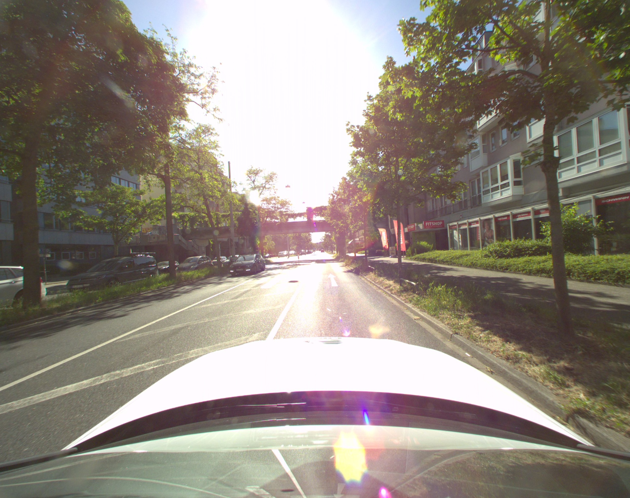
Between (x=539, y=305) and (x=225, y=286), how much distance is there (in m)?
11.1

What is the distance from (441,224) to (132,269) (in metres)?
24.7

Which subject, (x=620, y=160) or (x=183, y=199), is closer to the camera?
(x=620, y=160)

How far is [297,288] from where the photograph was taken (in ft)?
30.9

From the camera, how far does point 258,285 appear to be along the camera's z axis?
34.6ft

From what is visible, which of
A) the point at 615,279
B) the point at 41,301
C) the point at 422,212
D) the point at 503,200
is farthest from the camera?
the point at 422,212

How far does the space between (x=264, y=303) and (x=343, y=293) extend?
8.95ft

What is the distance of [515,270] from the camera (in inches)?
341

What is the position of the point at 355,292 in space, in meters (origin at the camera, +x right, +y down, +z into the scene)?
(1.27, 1.53, 8.20)

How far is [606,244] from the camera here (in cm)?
1001

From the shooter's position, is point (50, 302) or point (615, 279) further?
point (50, 302)

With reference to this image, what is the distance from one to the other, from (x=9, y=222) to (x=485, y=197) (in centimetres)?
4282

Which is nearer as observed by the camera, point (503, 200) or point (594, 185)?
point (594, 185)

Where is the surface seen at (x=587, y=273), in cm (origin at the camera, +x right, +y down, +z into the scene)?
(719, 69, 634)

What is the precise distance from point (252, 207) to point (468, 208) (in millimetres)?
26449

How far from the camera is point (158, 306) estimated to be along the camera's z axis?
736 cm

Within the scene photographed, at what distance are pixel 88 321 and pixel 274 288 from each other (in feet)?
17.7

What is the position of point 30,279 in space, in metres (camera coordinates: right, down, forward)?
(-11.00, 1.19, 8.99)

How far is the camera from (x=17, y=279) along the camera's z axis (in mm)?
8557

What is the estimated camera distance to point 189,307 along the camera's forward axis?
22.3 feet

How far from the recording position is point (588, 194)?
10.8 metres

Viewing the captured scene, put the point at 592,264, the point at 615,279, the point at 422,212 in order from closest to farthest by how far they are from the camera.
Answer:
the point at 615,279 < the point at 592,264 < the point at 422,212

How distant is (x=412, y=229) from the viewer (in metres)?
25.4
